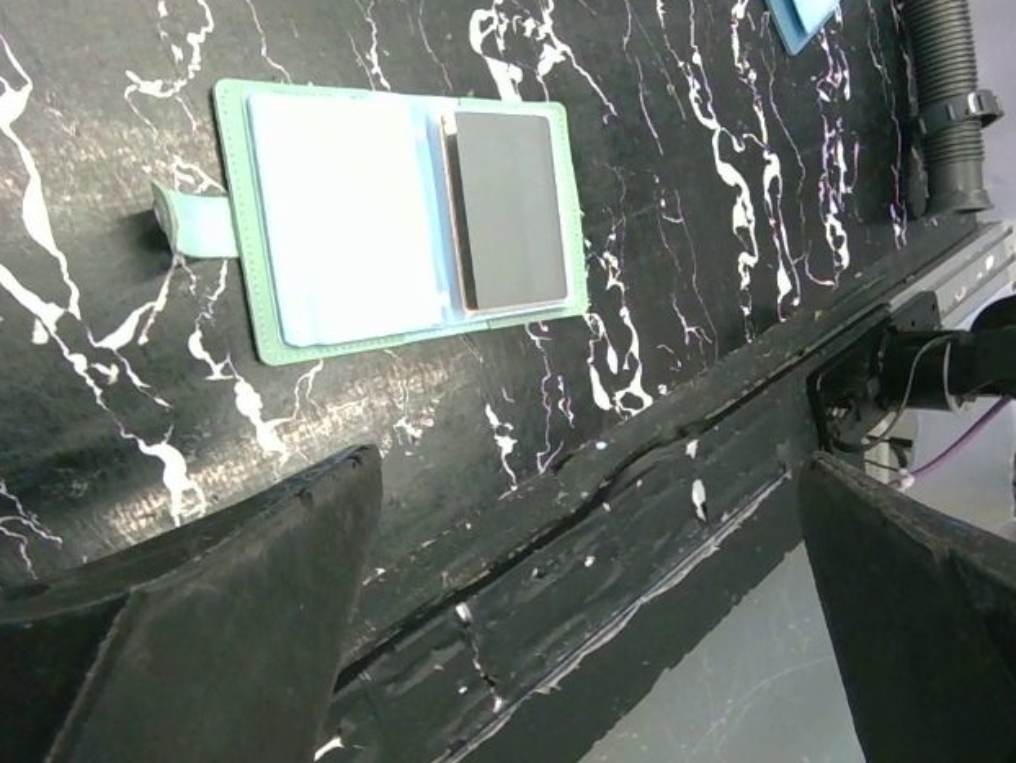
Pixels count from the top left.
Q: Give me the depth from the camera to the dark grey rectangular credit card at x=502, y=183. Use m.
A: 0.319 meters
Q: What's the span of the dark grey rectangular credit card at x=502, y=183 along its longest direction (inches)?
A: 3.4 inches
